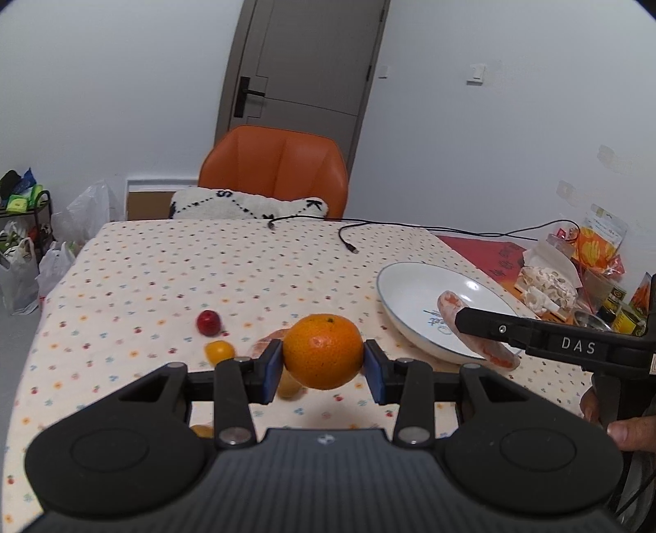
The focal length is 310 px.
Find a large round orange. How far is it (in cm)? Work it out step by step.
Location: (322, 347)
Edges: (283, 351), (363, 351)
Apparent span = 363 - 283 = 80 px
True span ≈ 3.9 cm
Distance from the camera = focal length × true span / apparent span = 310 × 3.9 / 80 = 15.1 cm
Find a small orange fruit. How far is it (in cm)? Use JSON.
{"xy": [219, 350], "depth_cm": 24.3}
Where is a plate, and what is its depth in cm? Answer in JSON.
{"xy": [408, 287], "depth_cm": 41.8}
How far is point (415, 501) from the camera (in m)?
0.040
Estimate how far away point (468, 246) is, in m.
0.739
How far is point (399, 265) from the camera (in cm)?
42.3
